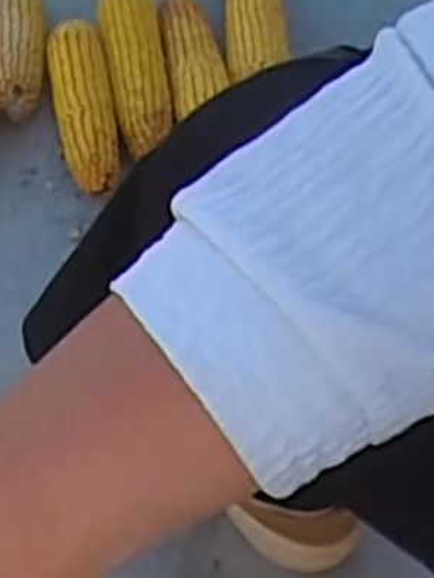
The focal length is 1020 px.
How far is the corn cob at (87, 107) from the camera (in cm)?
85.2
